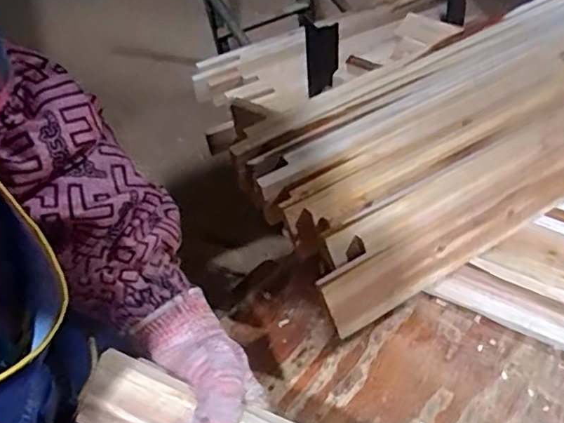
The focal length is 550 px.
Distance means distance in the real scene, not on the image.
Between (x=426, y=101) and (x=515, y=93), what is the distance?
99 millimetres

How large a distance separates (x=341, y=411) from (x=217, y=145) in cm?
61.0

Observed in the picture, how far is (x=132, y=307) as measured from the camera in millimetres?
422

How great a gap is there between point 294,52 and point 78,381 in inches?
29.22

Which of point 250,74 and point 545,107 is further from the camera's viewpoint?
point 250,74

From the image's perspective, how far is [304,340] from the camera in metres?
0.561

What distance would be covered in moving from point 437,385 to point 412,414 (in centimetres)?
3.8

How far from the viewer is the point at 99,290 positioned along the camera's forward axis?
412 millimetres

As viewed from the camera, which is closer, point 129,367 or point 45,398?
point 129,367

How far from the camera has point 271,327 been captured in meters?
0.574

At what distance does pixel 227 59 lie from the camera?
42.54 inches

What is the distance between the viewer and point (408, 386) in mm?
524

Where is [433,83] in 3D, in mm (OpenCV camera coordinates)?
(173, -147, 623)

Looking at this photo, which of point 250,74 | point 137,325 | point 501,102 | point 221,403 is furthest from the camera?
point 250,74

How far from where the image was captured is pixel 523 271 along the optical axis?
0.543 m

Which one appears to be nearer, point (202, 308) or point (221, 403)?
point (221, 403)

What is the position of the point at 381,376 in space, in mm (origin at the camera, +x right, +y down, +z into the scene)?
(99, 163, 533)

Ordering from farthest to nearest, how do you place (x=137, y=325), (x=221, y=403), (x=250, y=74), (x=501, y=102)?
(x=250, y=74)
(x=501, y=102)
(x=137, y=325)
(x=221, y=403)

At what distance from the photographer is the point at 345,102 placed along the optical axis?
61.7cm

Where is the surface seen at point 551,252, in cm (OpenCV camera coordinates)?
(28.8, 4.3, 56.6)

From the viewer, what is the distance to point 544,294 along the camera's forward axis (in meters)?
0.534

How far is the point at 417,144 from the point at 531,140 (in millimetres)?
116

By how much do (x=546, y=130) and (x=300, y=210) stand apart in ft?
0.880
